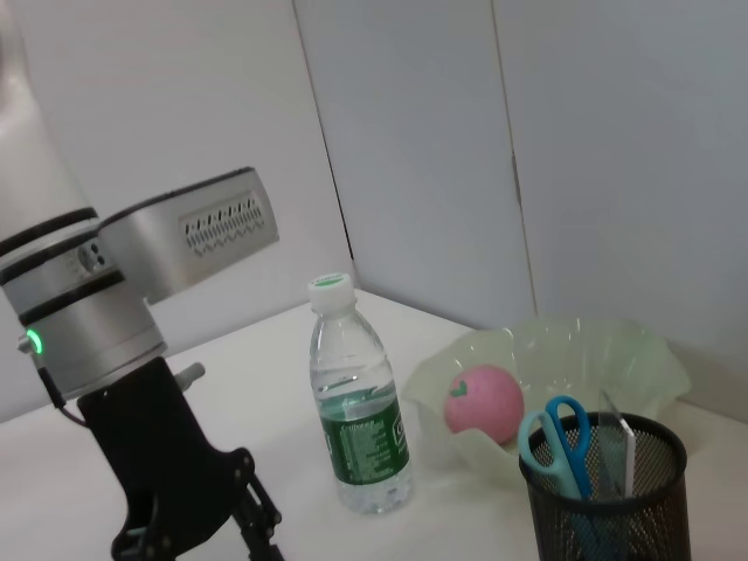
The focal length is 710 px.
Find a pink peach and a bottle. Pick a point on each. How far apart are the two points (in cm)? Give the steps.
Pink peach: pixel (482, 399), depth ≈ 55.4 cm
Bottle: pixel (357, 422), depth ≈ 49.9 cm
Offset in the image plane ≈ 9.6 cm
Depth offset = 55.4 - 49.9 = 5.5 cm
Total distance = √(offset in the image plane² + depth offset²) = √(9.6² + 5.5²) = 11.1 cm
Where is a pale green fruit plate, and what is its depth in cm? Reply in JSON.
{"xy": [608, 352], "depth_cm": 60.8}
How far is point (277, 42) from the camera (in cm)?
92.4
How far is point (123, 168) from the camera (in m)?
0.862
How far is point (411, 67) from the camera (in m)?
0.750
